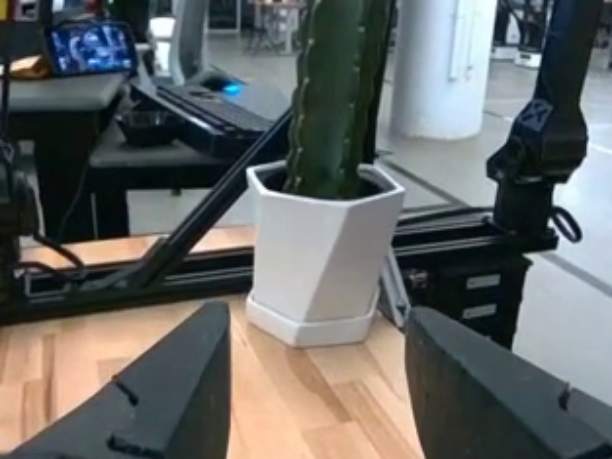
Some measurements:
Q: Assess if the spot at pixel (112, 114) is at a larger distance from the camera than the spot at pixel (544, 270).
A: No
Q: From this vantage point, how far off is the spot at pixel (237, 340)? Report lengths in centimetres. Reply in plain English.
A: Maybe 57.0 centimeters.
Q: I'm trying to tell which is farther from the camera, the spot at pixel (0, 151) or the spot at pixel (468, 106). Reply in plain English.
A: The spot at pixel (468, 106) is further away.
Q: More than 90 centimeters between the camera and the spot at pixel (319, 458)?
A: No
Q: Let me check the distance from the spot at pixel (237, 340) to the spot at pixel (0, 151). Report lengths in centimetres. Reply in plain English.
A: I'd say 26.3 centimeters.
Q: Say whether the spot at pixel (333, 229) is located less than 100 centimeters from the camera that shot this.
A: Yes
